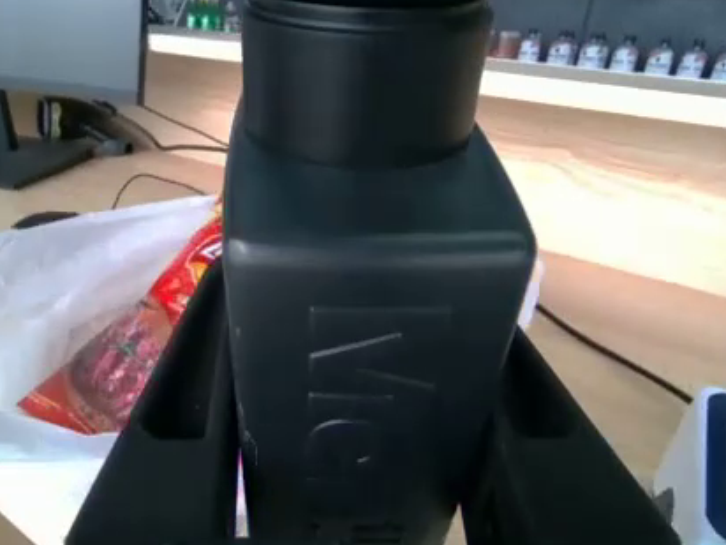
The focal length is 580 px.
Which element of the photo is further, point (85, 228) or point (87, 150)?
point (87, 150)

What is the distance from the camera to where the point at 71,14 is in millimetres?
626

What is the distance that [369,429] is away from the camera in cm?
7.9

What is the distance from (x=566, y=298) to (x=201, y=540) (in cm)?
48.5

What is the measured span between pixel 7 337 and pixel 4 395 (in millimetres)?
36

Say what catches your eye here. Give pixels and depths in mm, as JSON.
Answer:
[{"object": "bottle", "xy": [363, 290], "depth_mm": 65}]

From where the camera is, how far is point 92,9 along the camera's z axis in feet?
2.036

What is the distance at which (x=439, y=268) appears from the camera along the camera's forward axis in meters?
0.065

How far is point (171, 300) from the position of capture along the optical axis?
0.987 feet

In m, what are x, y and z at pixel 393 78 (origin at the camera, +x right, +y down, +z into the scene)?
(0.003, -0.021, 0.066)

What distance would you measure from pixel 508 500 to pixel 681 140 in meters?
0.519

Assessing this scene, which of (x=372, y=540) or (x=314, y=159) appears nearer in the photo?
(x=314, y=159)

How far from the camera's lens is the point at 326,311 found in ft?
0.219

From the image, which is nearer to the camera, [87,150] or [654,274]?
[654,274]

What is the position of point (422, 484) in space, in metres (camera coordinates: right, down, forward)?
(0.009, 0.032, 0.088)

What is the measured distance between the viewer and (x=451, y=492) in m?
0.091

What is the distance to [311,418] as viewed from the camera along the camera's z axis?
0.077m
